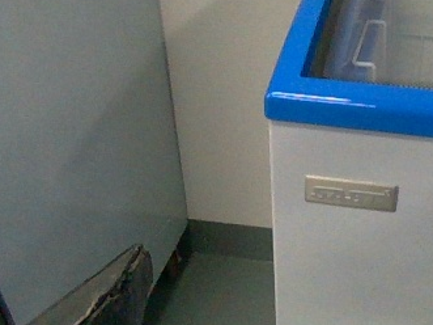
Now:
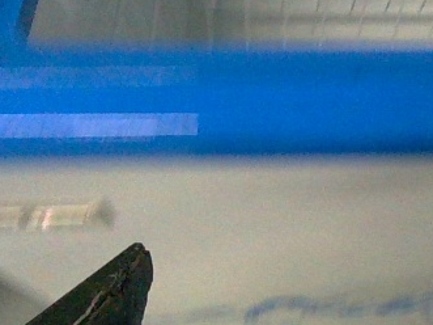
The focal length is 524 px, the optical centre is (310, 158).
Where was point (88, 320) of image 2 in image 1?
on the gripper
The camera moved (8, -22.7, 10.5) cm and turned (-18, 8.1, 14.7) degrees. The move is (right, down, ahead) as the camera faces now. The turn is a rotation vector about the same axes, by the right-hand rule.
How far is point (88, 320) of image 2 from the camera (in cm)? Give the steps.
Same point in image 1: it moves with the camera, so can't triangulate
Estimated depth ≈ 7.6 cm
